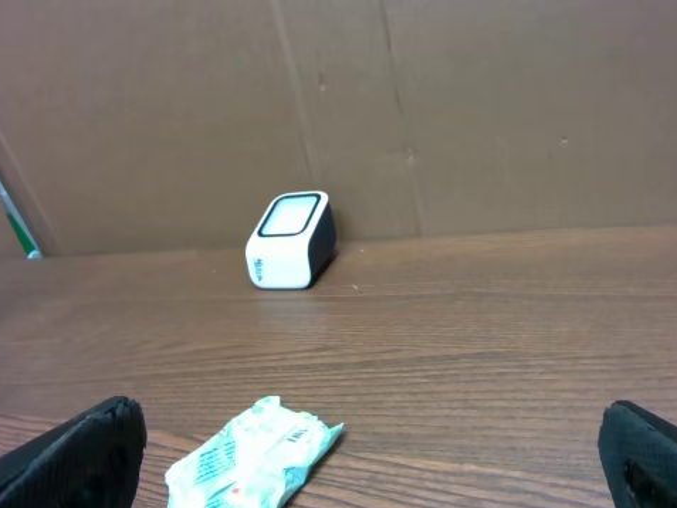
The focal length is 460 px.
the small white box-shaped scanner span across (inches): 4.5
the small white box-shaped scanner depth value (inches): 22.1
